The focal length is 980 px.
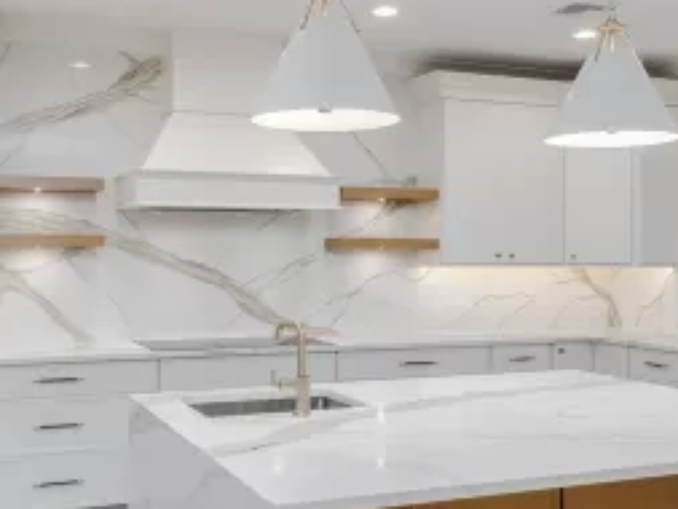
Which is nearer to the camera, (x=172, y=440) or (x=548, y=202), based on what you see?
(x=172, y=440)

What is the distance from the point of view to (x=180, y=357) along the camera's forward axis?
15.3ft

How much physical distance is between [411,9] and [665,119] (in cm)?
214

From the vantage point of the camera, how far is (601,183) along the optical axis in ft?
19.3

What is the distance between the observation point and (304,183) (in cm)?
502

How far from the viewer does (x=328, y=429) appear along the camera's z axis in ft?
8.50

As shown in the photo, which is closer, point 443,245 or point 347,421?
point 347,421

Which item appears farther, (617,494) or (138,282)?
(138,282)

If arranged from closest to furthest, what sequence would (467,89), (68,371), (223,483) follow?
(223,483)
(68,371)
(467,89)

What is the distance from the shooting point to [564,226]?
577 cm

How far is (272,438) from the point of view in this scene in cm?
245

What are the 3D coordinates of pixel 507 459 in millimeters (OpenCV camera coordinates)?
(390, 476, 2292)

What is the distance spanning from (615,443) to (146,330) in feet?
10.6

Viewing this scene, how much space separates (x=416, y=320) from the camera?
230 inches

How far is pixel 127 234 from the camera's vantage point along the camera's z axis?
515 centimetres

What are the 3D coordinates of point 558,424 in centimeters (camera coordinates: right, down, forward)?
(60, 47, 270)

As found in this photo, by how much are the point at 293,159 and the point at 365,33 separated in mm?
748

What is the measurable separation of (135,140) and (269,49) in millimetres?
855

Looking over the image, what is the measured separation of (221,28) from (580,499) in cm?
318

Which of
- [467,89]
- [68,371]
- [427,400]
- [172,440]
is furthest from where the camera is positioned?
[467,89]

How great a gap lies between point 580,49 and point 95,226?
111 inches

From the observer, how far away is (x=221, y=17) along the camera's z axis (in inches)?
186

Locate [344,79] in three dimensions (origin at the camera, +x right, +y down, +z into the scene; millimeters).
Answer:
(11, -427, 2395)
